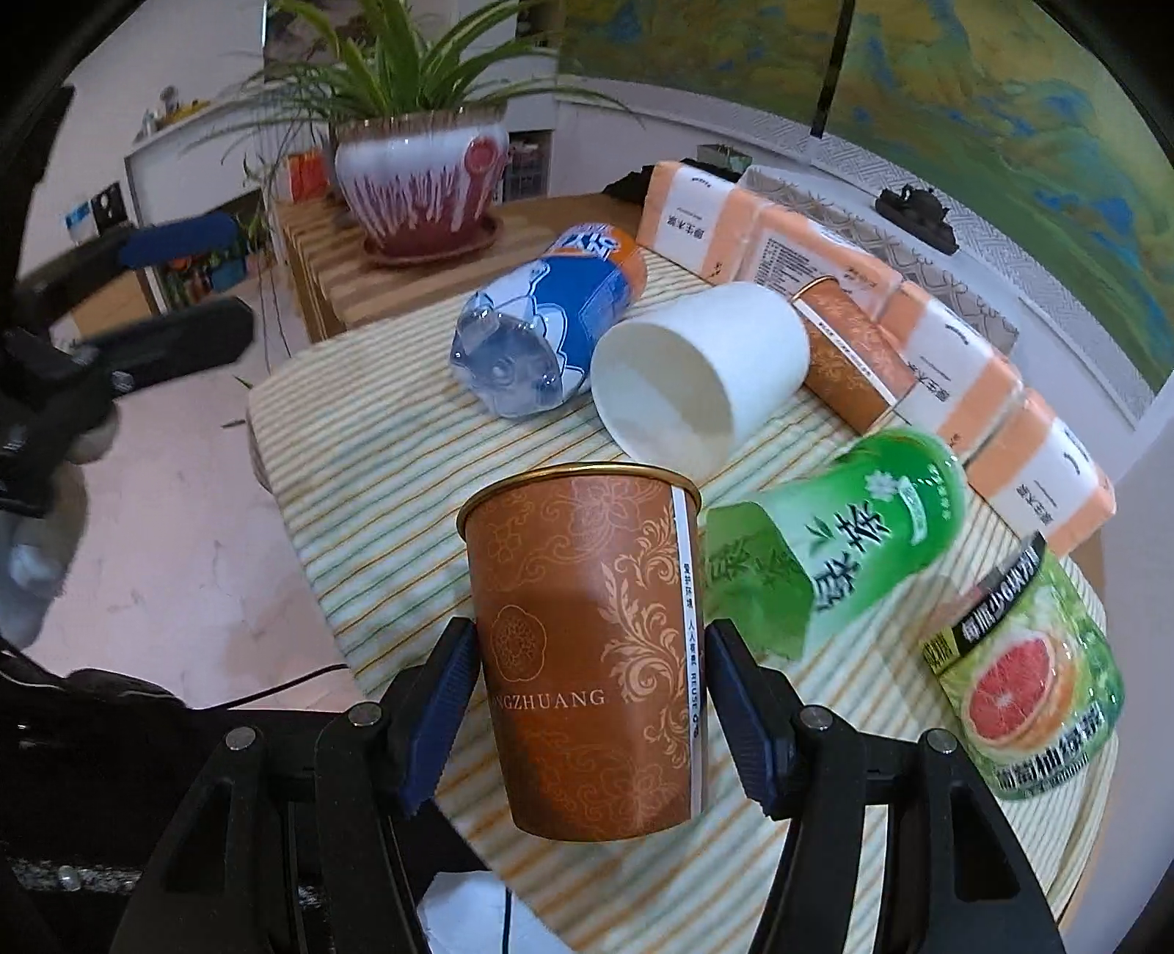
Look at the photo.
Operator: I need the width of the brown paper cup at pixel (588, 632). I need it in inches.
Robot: 2.1 inches.
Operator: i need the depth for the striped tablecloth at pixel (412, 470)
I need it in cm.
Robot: 19.6 centimetres.
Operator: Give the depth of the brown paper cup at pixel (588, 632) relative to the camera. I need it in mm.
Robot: 93 millimetres.
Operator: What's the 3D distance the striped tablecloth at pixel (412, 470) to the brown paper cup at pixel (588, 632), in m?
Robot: 0.138 metres.
